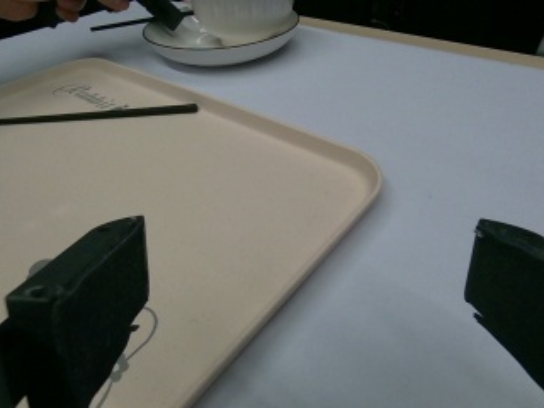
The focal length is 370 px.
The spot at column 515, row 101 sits 307 mm from the camera.
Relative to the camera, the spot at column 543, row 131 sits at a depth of 274 mm.
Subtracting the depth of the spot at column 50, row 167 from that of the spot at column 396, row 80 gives 72 mm.
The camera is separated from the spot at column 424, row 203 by 226 mm.
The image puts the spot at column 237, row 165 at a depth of 260 mm.
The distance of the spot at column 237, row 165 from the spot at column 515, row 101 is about 240 mm.
